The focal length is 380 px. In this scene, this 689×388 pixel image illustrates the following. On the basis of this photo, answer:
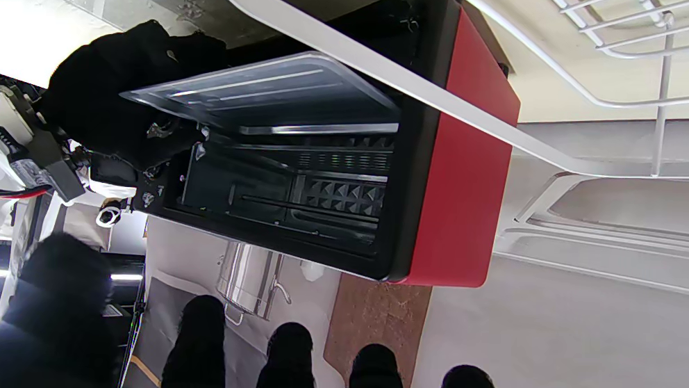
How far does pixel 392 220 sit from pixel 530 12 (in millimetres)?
163

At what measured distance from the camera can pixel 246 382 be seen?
2.282ft

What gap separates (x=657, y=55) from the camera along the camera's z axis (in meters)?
0.277

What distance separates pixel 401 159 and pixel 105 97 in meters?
0.256

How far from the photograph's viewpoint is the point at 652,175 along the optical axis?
10.66 inches

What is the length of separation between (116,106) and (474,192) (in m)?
0.301

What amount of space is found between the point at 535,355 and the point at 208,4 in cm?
49.9

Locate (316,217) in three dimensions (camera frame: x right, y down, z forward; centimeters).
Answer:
(-3.5, 2.9, 45.2)

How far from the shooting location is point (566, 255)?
45.0 cm

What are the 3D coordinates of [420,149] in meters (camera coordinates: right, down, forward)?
(0.041, -0.025, 0.221)

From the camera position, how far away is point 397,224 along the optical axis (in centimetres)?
21.5

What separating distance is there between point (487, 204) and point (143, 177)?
337mm

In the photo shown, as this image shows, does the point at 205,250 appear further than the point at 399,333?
Yes

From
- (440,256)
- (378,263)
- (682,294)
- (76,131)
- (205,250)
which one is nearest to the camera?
(378,263)

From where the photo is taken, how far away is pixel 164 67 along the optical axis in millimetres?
310

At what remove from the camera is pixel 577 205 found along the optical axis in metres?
0.453

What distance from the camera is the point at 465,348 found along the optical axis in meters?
0.494

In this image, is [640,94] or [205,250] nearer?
[640,94]

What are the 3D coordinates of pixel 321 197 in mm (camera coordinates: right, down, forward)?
(-30, 5, 462)

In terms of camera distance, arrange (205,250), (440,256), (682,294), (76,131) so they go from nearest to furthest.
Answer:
(440,256), (76,131), (682,294), (205,250)

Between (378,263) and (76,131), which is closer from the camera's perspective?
(378,263)

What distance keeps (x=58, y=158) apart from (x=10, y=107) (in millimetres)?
62

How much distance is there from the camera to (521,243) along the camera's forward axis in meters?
0.476
